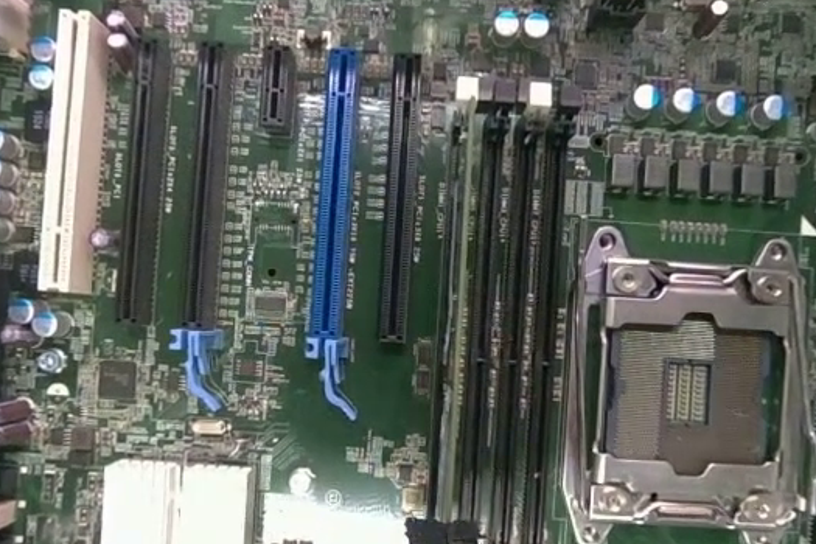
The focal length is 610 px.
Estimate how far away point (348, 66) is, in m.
0.19
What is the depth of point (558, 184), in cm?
19.3
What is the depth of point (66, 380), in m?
0.20
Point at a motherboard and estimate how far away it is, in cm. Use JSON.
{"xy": [381, 229], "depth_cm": 19.7}
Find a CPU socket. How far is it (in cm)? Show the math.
Pixel: (689, 431)
Opposite edges: (689, 524), (701, 265)
Apparent span = √((701 − 689)² + (524 − 265)²) = 259 px
Physical span ≈ 8.2 cm
Distance = focal length × physical span ÷ apparent span = 610 × 8.2 ÷ 259 = 19.3 cm
